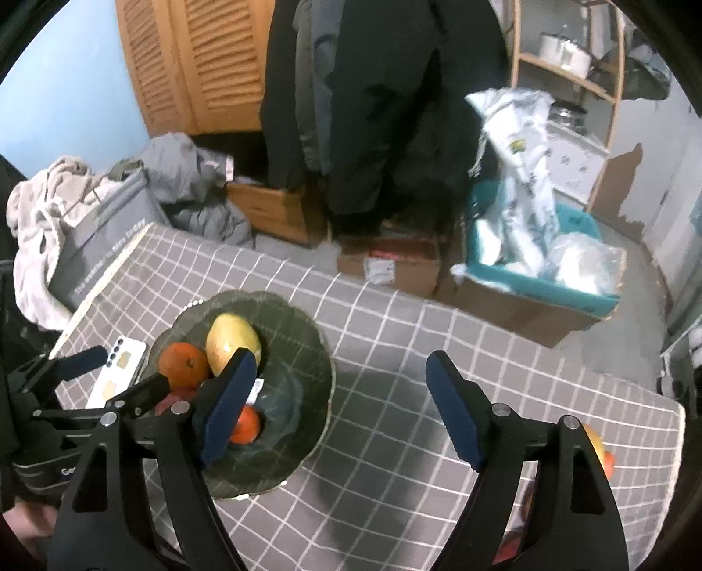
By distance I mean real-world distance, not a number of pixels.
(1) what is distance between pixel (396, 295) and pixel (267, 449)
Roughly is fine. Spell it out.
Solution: Twenty-four centimetres
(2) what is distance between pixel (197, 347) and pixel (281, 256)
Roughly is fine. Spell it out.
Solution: Sixty-four centimetres
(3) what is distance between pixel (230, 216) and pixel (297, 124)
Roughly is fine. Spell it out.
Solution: Fifty centimetres
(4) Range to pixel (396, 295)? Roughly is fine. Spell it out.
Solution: Thirty-three centimetres
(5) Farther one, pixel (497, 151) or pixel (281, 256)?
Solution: Pixel (281, 256)
